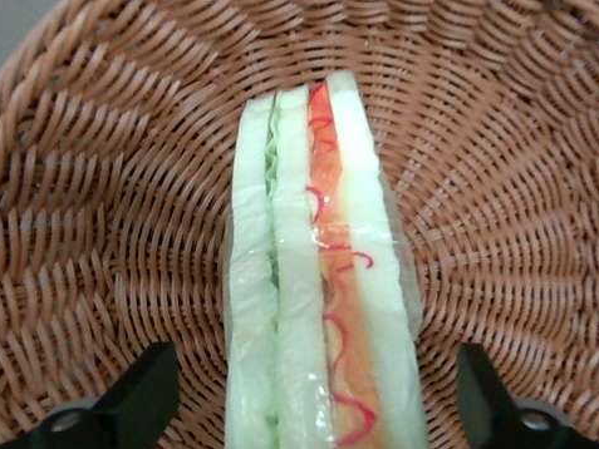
Question: Must the end effector translate rightward to align with the round reddish-brown basket seen at (555,192)? Write 1 for yes and 0 for no.
Answer: 1

Question: how much do we translate the arm in the plane perpendicular to the gripper's axis to target the sandwich seen at (323,305)
No need to be exact. Say it as you would aloud.
Answer: Right by zero centimetres; up by three centimetres

Question: How far must the end effector move forward until its tips are level with the round reddish-brown basket seen at (555,192)? No need to be exact. Say it as you would aloud.
Answer: Seven centimetres

